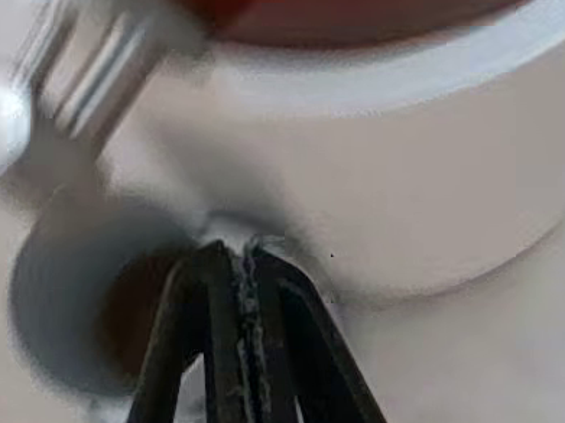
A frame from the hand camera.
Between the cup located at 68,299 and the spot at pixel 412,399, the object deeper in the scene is the spot at pixel 412,399.
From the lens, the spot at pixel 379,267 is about 38.2cm away.
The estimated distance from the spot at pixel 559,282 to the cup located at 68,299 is 20.8cm.
